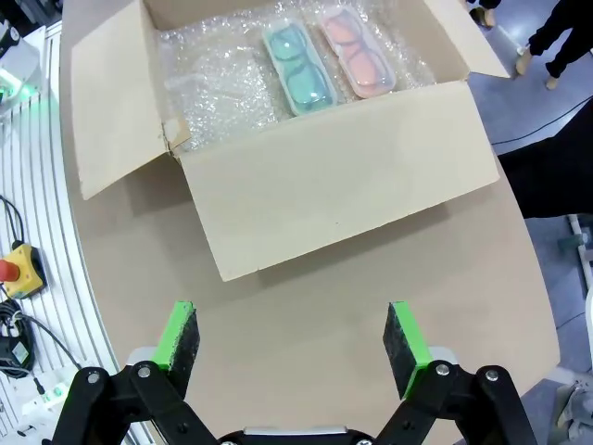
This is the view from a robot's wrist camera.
### Less than 20 centimetres from the camera: is that where the green case at 299,68 is? Write 1 for yes and 0 for no.
0

### Between the point at 27,232 and the pink case at 357,51, which is further from where the shot was taken?
the point at 27,232

### Estimate how far from the lens the point at 214,77 is. (Unit: cm) Say it as you would aloud.
forty-three centimetres

### I want to know how far the pink case at 357,51 is from the point at 145,195. (Unit: cm) Say it as you would aloud.
thirty-six centimetres

